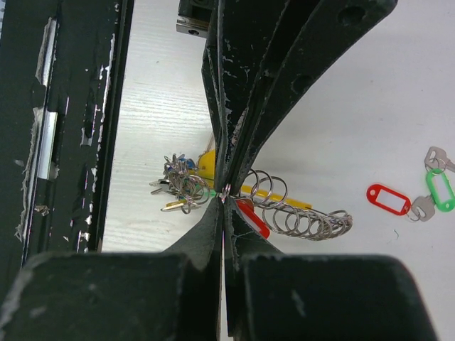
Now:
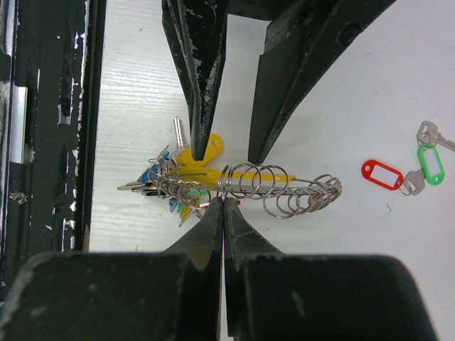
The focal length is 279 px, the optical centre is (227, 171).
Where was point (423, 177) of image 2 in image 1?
[432, 203]
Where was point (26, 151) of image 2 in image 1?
[52, 168]
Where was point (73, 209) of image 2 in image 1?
[88, 223]
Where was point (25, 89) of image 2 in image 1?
[55, 114]
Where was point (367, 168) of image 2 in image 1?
[372, 192]
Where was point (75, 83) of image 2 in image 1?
[98, 109]
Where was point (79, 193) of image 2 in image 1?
[95, 208]
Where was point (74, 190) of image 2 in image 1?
[90, 205]
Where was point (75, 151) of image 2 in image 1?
[93, 169]
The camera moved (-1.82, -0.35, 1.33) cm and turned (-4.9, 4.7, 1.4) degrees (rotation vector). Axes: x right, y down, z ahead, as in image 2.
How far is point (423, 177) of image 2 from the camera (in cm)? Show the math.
Same point in image 1: (432, 203)
Lens distortion: small
Without the rotation = (432, 203) rotated by (4.9, -4.7, -1.4) degrees = (398, 173)
Parallax in x = 398 − 423 = -25 px
Pixels from centre = 398 − 227 = 171 px
Depth = (focal length × move right − pixels from centre × move ahead) ÷ parallax = (279 × (-1.82) − 171 × 1.33) ÷ (-25) = (-507.78 − 227.43) ÷ (-25) = -735.21 ÷ (-25) = 29.4 cm
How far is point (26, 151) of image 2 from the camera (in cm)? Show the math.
Same point in image 1: (52, 168)
Lens distortion: small
Without the rotation = (52, 168) rotated by (4.9, -4.7, -1.4) degrees = (17, 148)
Parallax in x = 17 − 26 = -9 px, too small to triangulate
Estimated depth ≈ 24.8 cm
